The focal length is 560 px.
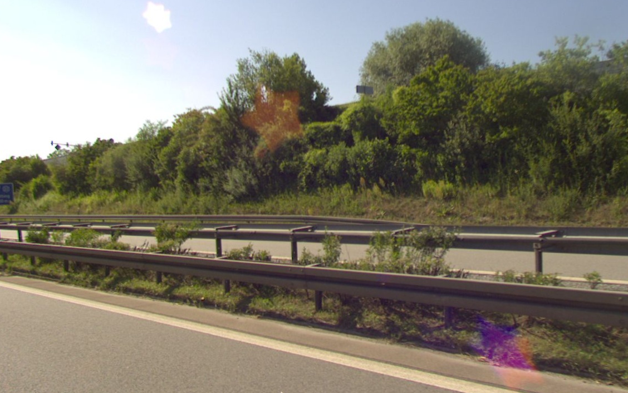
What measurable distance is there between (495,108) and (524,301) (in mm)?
20190

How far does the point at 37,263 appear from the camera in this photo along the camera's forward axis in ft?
48.2

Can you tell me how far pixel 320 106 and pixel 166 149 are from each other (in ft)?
50.8

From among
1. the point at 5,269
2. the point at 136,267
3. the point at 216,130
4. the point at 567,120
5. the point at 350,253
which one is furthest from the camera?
the point at 216,130

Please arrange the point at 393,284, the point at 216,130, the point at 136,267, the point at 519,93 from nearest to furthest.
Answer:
the point at 393,284, the point at 136,267, the point at 519,93, the point at 216,130

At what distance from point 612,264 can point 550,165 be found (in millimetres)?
13832

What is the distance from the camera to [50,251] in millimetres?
12555

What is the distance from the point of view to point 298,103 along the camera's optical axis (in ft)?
120

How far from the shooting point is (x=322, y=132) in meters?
32.5

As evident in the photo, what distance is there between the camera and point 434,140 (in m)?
27.2

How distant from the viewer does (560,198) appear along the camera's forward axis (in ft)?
71.6

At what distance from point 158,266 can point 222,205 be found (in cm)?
2621

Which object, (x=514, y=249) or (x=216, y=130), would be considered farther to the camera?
(x=216, y=130)

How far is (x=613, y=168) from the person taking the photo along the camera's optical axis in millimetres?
21318

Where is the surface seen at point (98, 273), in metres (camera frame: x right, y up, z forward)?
(-4.77, -1.66, 12.28)

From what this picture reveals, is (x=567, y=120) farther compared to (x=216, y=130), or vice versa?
(x=216, y=130)

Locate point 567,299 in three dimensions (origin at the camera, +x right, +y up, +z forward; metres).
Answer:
(2.29, -0.91, 5.01)

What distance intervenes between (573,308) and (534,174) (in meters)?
19.1

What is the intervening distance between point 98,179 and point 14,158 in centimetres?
3555

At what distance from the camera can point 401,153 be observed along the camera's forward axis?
91.2 ft

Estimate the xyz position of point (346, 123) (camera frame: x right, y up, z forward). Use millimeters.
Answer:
(2134, 4585, 36117)

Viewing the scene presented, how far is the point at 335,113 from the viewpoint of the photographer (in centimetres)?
3783

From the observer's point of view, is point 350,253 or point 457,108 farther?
point 457,108
